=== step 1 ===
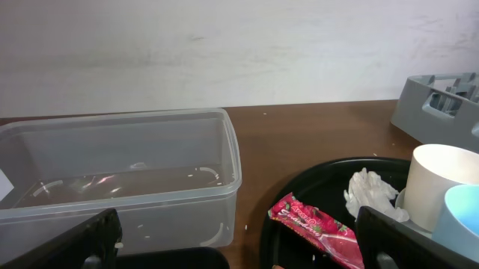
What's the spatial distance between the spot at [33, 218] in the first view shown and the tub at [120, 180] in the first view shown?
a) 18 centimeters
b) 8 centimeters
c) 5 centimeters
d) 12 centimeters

a

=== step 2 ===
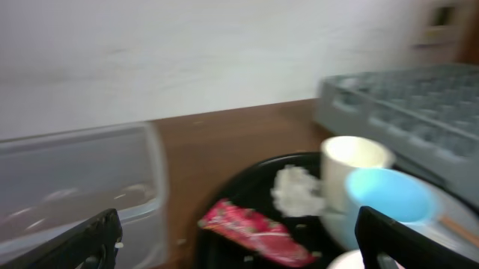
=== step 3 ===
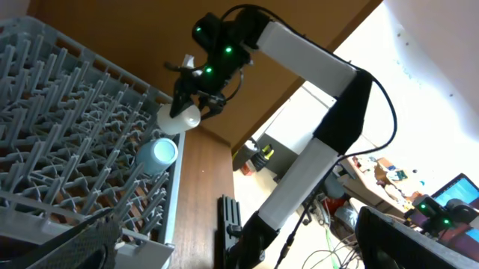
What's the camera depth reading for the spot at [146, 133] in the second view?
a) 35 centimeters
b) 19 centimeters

a

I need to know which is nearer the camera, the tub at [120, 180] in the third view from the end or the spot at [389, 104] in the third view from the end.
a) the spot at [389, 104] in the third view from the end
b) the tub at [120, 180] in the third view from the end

b

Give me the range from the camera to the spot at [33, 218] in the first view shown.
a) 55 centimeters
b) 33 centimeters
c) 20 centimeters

c

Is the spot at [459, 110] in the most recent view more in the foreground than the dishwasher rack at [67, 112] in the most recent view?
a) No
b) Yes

a

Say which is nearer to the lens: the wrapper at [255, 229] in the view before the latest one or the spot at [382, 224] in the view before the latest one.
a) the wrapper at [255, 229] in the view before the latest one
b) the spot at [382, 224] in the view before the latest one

b

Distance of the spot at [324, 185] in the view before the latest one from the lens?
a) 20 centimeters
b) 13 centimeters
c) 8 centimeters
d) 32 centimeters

d

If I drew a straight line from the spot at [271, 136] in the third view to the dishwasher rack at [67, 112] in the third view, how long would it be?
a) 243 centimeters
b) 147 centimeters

a

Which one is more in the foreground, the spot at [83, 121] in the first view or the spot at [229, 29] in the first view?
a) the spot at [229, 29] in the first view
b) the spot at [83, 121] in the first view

b

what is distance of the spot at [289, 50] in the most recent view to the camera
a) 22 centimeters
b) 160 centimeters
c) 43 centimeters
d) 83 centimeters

c

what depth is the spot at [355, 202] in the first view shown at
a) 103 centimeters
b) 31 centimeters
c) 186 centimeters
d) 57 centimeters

b

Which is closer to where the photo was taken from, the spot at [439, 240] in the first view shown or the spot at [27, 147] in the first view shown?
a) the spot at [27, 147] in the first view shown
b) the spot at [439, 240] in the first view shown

b

